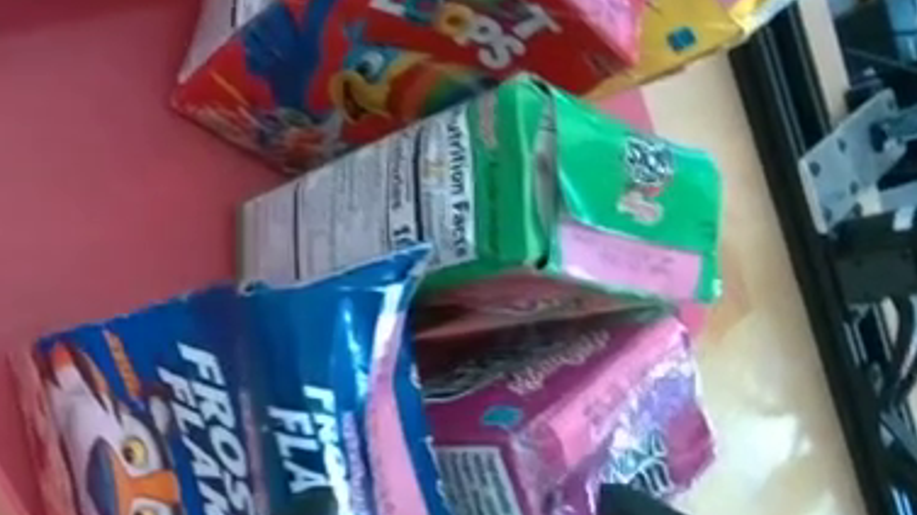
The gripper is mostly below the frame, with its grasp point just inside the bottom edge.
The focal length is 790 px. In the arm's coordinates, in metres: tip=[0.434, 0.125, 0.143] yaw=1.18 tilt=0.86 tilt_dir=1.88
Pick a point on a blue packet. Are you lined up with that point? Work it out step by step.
Blue packet: pixel (224, 501)
Where the gripper would land, going straight down: (243, 509)
Offset right in the picture ≈ -0.004 m
Offset up in the picture ≈ 0.002 m
Picture right, in the arm's axes = (cos(yaw), sin(yaw)) = (cos(1.18), sin(1.18)) = (0.381, 0.925)
Picture up, in the arm's axes = (-sin(yaw), cos(yaw)) = (-0.925, 0.381)
Move = offset right × picture right + offset up × picture up = -0.004 × (0.381, 0.925) + 0.002 × (-0.925, 0.381) = (-0.003, -0.003) m
New position = tip + move = (0.434, 0.125) + (-0.003, -0.003) = (0.431, 0.122) m
Distance to move = √((-0.003)² + (-0.003)²) = 0.004 m
Lined up (within 0.02 m)? 0.004 < 0.02, so yes
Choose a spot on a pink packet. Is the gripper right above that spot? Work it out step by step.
Pink packet: pixel (565, 450)
Where the gripper would land, going straight down: (243, 509)
Offset right in the picture ≈ 0.048 m
Offset up in the picture ≈ 0.011 m
Picture right, in the arm's axes = (cos(yaw), sin(yaw)) = (cos(1.18), sin(1.18)) = (0.381, 0.925)
Picture up, in the arm's axes = (-sin(yaw), cos(yaw)) = (-0.925, 0.381)
Move = offset right × picture right + offset up × picture up = 0.048 × (0.381, 0.925) + 0.011 × (-0.925, 0.381) = (0.008, 0.049) m
New position = tip + move = (0.434, 0.125) + (0.008, 0.049) = (0.442, 0.174) m
Distance to move = √(0.008² + 0.049²) = 0.050 m
Lined up (within 0.02 m)? 0.050 ≥ 0.02, so no
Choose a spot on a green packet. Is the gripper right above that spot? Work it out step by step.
Green packet: pixel (577, 183)
Where the gripper would land, going straight down: (243, 509)
Offset right in the picture ≈ 0.053 m
Offset up in the picture ≈ 0.068 m
Picture right, in the arm's axes = (cos(yaw), sin(yaw)) = (cos(1.18), sin(1.18)) = (0.381, 0.925)
Picture up, in the arm's axes = (-sin(yaw), cos(yaw)) = (-0.925, 0.381)
Move = offset right × picture right + offset up × picture up = 0.053 × (0.381, 0.925) + 0.068 × (-0.925, 0.381) = (-0.043, 0.075) m
New position = tip + move = (0.434, 0.125) + (-0.043, 0.075) = (0.391, 0.200) m
Distance to move = √((-0.043)² + 0.075²) = 0.086 m
Lined up (within 0.02 m)? 0.086 ≥ 0.02, so no
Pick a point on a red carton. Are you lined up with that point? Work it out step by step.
Red carton: pixel (383, 30)
Where the gripper would land, going straight down: (243, 509)
Offset right in the picture ≈ 0.034 m
Offset up in the picture ≈ 0.116 m
Picture right, in the arm's axes = (cos(yaw), sin(yaw)) = (cos(1.18), sin(1.18)) = (0.381, 0.925)
Picture up, in the arm's axes = (-sin(yaw), cos(yaw)) = (-0.925, 0.381)
Move = offset right × picture right + offset up × picture up = 0.034 × (0.381, 0.925) + 0.116 × (-0.925, 0.381) = (-0.094, 0.076) m
New position = tip + move = (0.434, 0.125) + (-0.094, 0.076) = (0.340, 0.201) m
Distance to move = √((-0.094)² + 0.076²) = 0.121 m
Lined up (within 0.02 m)? 0.121 ≥ 0.02, so no
